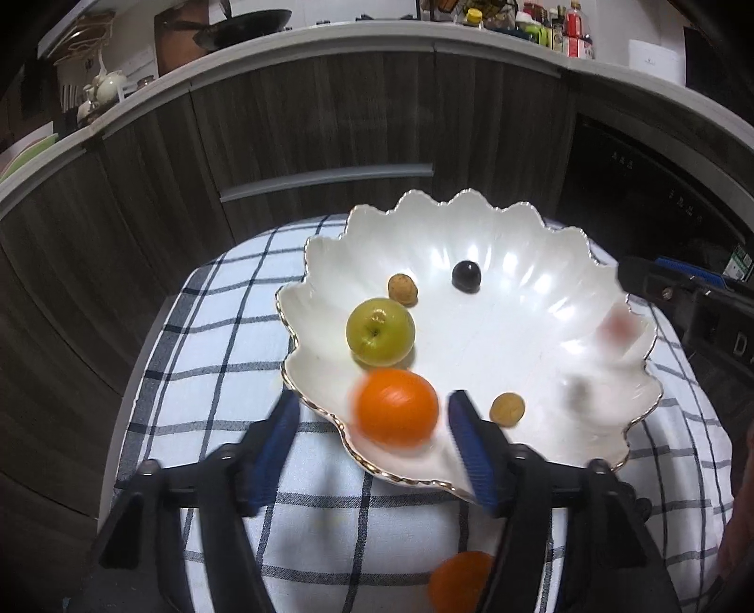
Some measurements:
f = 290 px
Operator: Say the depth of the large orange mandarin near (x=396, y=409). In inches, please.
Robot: About 5.4 inches.
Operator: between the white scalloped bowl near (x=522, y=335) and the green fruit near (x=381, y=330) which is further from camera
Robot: The white scalloped bowl.
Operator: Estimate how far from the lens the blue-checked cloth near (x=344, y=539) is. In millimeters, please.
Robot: About 139 millimeters.
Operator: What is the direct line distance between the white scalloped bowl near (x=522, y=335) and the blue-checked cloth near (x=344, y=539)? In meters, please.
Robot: About 0.209 meters.
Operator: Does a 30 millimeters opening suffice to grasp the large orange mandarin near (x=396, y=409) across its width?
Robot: No.
